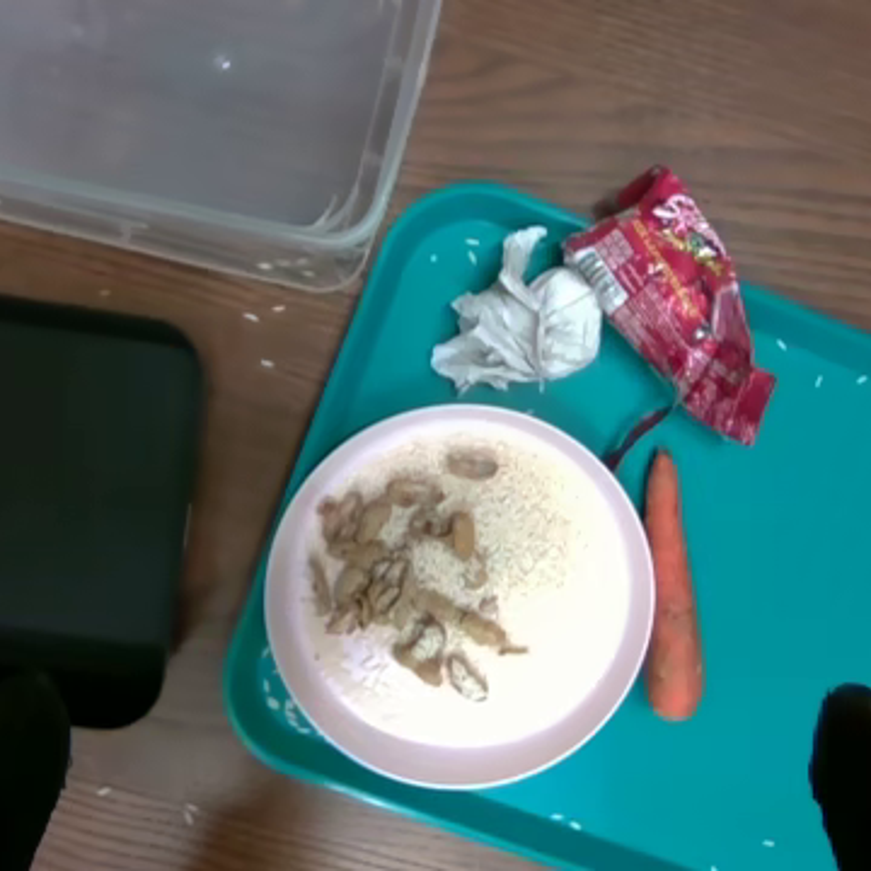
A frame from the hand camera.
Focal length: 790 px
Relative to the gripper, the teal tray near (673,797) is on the right.
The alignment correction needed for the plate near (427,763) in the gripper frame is 8 mm to the left and 241 mm down.
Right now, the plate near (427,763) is 317 mm from the gripper tips.
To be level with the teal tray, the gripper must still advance 212 mm.
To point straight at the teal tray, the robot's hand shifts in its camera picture down.
